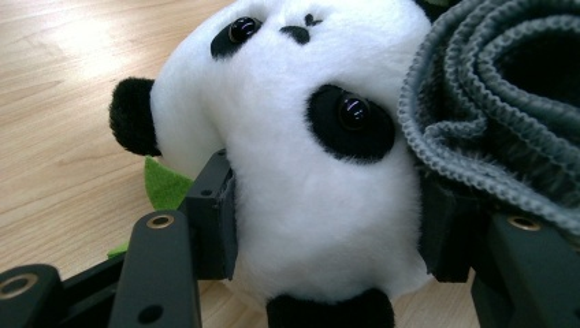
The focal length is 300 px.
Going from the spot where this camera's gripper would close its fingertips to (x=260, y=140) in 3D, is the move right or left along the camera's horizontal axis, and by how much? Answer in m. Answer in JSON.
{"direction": "left", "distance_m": 0.018}

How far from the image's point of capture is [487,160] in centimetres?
7.4

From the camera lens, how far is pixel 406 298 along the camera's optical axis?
0.494ft

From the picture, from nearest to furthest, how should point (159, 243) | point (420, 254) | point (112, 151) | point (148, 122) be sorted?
point (159, 243)
point (420, 254)
point (148, 122)
point (112, 151)

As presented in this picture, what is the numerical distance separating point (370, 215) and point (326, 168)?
0.017 meters

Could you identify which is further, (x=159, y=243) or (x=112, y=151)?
(x=112, y=151)

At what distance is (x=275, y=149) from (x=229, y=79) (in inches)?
1.35

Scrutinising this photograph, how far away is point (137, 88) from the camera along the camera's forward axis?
115 millimetres

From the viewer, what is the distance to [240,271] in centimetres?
9.0

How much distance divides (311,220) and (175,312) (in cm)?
4.1

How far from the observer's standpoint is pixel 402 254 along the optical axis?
0.083m

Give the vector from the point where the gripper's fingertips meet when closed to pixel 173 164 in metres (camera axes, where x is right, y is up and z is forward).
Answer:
(-0.057, 0.002, 0.007)

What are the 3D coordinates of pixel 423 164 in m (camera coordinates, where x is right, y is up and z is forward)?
(0.036, 0.000, 0.079)

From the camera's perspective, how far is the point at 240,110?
9.0 centimetres

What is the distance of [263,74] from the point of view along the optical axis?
94mm

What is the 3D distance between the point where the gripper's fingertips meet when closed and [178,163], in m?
0.053

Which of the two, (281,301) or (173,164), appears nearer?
(281,301)

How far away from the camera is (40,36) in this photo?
0.647 feet

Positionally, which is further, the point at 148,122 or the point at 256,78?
the point at 148,122

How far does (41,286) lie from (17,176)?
129 mm

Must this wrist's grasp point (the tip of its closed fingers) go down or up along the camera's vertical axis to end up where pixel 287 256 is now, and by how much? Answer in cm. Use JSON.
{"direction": "down", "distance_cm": 2.3}

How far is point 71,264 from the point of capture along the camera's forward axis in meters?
0.128

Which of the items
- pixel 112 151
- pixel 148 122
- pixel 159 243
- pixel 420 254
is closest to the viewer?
pixel 159 243

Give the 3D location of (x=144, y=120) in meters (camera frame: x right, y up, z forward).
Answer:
(-0.057, 0.017, 0.115)

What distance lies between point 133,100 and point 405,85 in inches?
3.85

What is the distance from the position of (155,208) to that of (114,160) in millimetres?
46

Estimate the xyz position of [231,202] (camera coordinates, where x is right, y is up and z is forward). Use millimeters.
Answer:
(-16, -11, 84)
